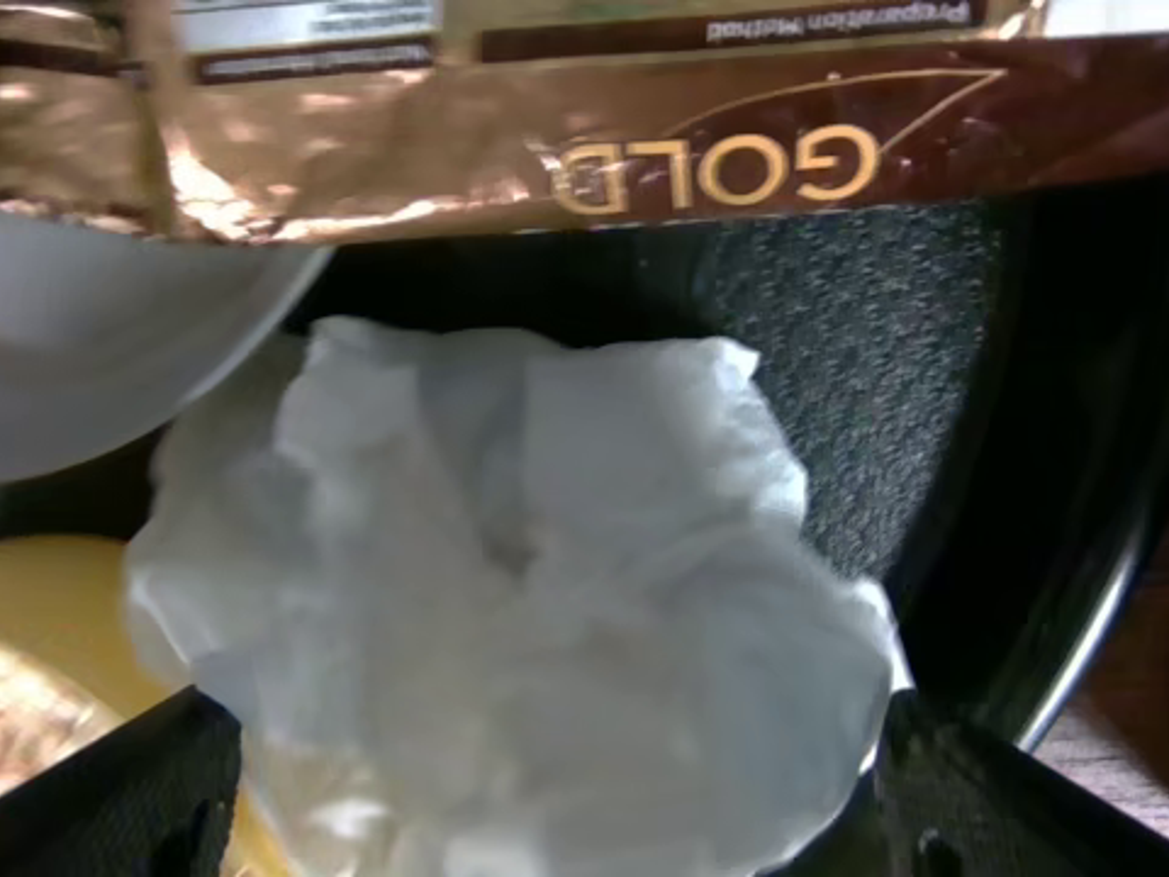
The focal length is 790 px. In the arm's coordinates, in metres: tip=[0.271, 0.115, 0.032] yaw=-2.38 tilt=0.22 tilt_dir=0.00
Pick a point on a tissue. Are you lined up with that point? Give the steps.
Tissue: pixel (510, 561)
Spot straight below the gripper: (551, 726)
Gap right in the picture ≈ -0.006 m
Gap up in the picture ≈ 0.020 m
Picture right, in the arm's axes = (cos(yaw), sin(yaw)) = (cos(-2.38), sin(-2.38)) = (-0.724, -0.690)
Picture up, in the arm's axes = (-sin(yaw), cos(yaw)) = (0.690, -0.724)
Move = gap right × picture right + gap up × picture up = -0.006 × (-0.724, -0.690) + 0.020 × (0.690, -0.724) = (0.018, -0.010) m
Target = tip + move = (0.271, 0.115) + (0.018, -0.010) = (0.289, 0.105) m
Length of the move = √(0.018² + (-0.010)²) = 0.021 m
Lined up (within 0.02 m)? 0.021 ≥ 0.02, so no
